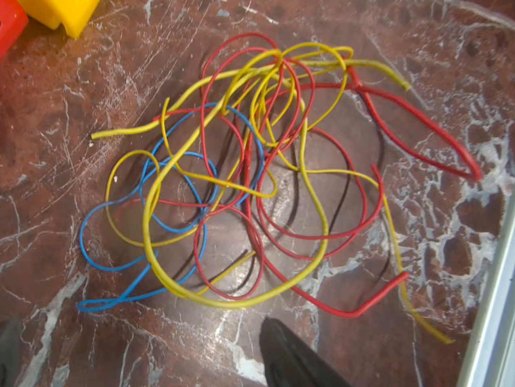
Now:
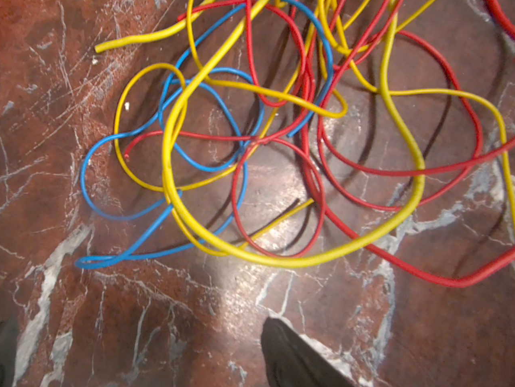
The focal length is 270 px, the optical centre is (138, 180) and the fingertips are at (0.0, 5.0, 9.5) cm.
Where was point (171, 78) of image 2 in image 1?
[149, 161]
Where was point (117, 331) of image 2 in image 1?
[106, 362]
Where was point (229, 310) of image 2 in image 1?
[195, 341]
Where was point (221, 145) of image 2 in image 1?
[187, 210]
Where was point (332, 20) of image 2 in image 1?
[263, 121]
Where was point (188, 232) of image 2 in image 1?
[161, 280]
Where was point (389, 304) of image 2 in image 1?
[315, 332]
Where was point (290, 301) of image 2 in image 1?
[241, 332]
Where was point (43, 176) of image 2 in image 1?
[48, 234]
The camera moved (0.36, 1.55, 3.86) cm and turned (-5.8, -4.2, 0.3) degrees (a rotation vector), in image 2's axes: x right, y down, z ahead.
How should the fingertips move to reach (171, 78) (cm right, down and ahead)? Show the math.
Same point in image 1: (149, 161)
Lens distortion: small, but non-square pixels can throw off triangulation
Depth ≈ 12.3 cm
Right of the camera ≈ 1.5 cm
Down from the camera ≈ -4.3 cm
From the fingertips = (right, down, depth) − fingertips = (1.5, -4.3, 12.3) − (0.0, 5.0, 9.5) = (1.5, -9.3, 2.8) cm
Would the fingertips close on that exact spot? no
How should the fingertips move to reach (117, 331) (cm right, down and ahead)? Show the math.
Same point in image 1: (106, 362)
Lens distortion: small
With the camera's turn undone = (106, 362) rotated by (5.8, 4.2, -0.3) degrees = (128, 324)
Disparity in x = 128 − 117 = 11 px
Pixels from centre = 128 − 138 = -10 px
Depth = (focal length × move right − pixels from centre × move ahead) ÷ disparity = (270 × 0.36 − (-10) × 3.86) ÷ 11 = (97.2 − (-38.6)) ÷ 11 = 135.8 ÷ 11 = 12.3 cm
Right of the camera ≈ -0.9 cm
Down from the camera ≈ 6.4 cm
From the fingertips = (right, down, depth) − fingertips = (-0.9, 6.4, 12.3) − (0.0, 5.0, 9.5) = (-0.9, 1.4, 2.8) cm
Would the fingertips close on that exact spot? no
